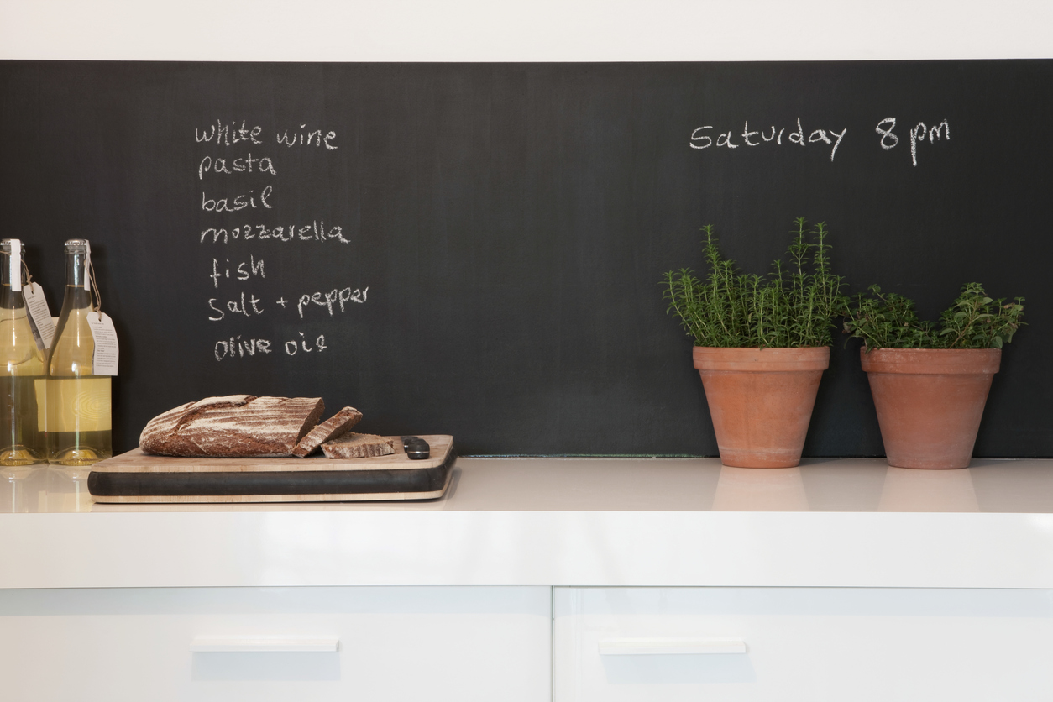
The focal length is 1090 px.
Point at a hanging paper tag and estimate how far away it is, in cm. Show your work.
Position in the image: (39, 316)
Edges: (30, 283), (46, 352)
Apparent span = sqrt((46 - 30)^2 + (352 - 283)^2) = 71 px
Actual span: about 9.7 cm
Distance from the camera = focal length * actual span / apparent span = 1090 * 9.7 / 71 = 148.9 cm
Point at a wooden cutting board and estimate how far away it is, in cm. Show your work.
Position in the image: (274, 479)
Edges: (87, 482), (451, 473)
Apparent span = sqrt((451 - 87)^2 + (482 - 473)^2) = 364 px
Actual span: about 40.3 cm
Distance from the camera = focal length * actual span / apparent span = 1090 * 40.3 / 364 = 120.7 cm
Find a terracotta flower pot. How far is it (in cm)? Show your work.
Position in the image: (761, 401)
Edges: (756, 468), (765, 348)
Apparent span = sqrt((765 - 756)^2 + (468 - 348)^2) = 120 px
Actual span: about 15.6 cm
Distance from the camera = focal length * actual span / apparent span = 1090 * 15.6 / 120 = 141.7 cm
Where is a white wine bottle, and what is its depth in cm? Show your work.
Position in the image: (75, 376)
Edges: (74, 239), (78, 464)
Apparent span = sqrt((78 - 74)^2 + (464 - 239)^2) = 225 px
Actual span: about 30.2 cm
Distance from the camera = focal length * actual span / apparent span = 1090 * 30.2 / 225 = 146.3 cm
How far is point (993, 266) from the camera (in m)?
1.535
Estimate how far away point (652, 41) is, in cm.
155.2
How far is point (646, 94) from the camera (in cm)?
154.3
